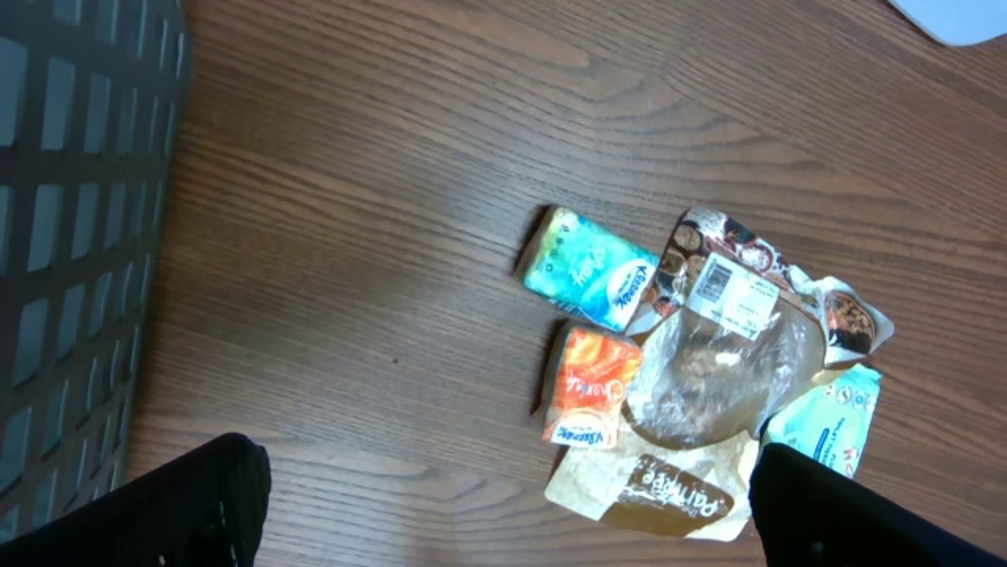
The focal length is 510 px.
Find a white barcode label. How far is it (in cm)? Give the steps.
Pixel: (732, 298)
Opposite edges: (699, 279), (768, 316)
Size in the image = √((768 - 699)² + (316 - 279)²) = 78 px
Real size ≈ 4.9 cm
Depth = focal length × real size / size in the image = 510 × 4.9 / 78 = 32.0 cm
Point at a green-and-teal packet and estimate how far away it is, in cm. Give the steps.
Pixel: (586, 268)
Opposite edges: (534, 241), (639, 298)
Size in the image = √((639 - 534)² + (298 - 241)²) = 119 px
Real size ≈ 7.6 cm
Depth = focal length × real size / size in the image = 510 × 7.6 / 119 = 32.6 cm
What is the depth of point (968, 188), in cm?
38.2
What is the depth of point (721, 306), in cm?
32.7
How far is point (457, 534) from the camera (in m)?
0.356
